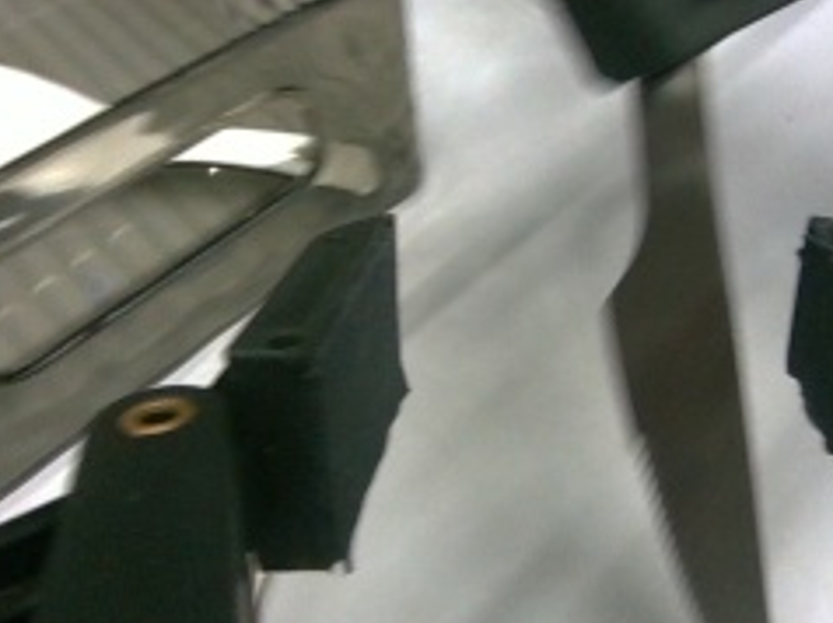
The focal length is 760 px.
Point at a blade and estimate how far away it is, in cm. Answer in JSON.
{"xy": [670, 306], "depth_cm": 11.5}
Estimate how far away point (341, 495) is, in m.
0.080
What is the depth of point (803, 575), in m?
0.166
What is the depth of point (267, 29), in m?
0.149
